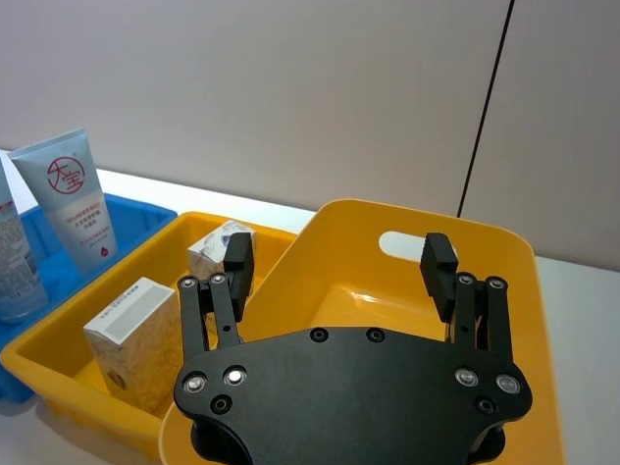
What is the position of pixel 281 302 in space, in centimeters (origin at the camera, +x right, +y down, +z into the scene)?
(-2.5, 6.1, 33.6)

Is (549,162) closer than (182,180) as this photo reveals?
Yes

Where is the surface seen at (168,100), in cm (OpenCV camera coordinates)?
(-22.1, -20.6, 60.1)

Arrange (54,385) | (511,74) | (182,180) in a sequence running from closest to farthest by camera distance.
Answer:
1. (54,385)
2. (511,74)
3. (182,180)

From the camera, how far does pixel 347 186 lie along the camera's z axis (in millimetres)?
550

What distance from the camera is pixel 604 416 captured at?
34.0 centimetres

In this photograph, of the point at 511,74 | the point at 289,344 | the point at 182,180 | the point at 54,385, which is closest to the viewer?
the point at 289,344

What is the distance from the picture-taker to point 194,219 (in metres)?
0.469

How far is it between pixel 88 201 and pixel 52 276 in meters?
0.159

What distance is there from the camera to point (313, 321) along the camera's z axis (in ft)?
1.387

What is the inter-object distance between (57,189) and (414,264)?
14.17 inches

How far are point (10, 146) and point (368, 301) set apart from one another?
0.841 m

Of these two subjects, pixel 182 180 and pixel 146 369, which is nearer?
pixel 146 369

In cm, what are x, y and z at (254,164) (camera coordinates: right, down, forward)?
(-8.5, -10.5, 59.7)

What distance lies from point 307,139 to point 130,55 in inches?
12.13

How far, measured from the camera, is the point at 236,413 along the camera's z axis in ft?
0.347

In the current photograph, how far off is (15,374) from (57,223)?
0.480 ft

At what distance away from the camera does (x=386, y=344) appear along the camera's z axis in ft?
0.400

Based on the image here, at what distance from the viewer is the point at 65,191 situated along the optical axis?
1.206 feet

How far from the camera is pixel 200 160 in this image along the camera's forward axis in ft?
2.081

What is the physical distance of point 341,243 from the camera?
1.419 feet

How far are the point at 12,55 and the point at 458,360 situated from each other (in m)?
0.882

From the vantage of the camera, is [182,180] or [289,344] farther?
[182,180]
